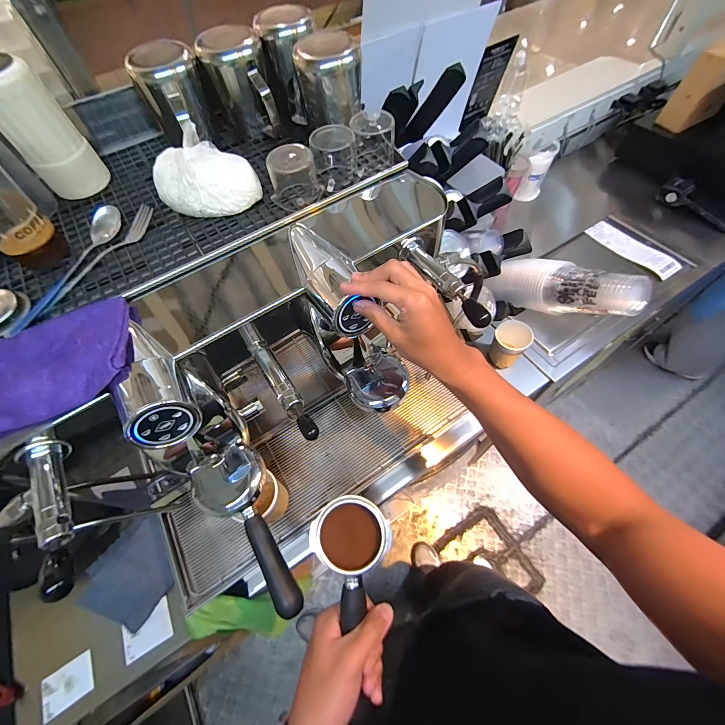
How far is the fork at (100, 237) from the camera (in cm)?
40.4
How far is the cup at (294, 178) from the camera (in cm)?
44.0
